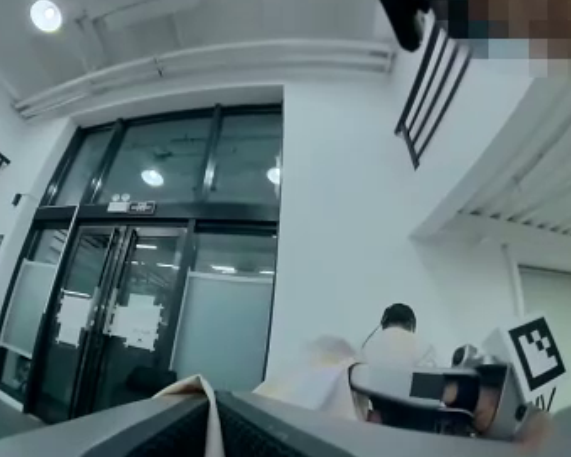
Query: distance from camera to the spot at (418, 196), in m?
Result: 2.748 meters
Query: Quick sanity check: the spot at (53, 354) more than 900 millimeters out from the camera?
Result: yes
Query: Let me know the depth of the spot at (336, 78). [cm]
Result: 377.3 centimeters
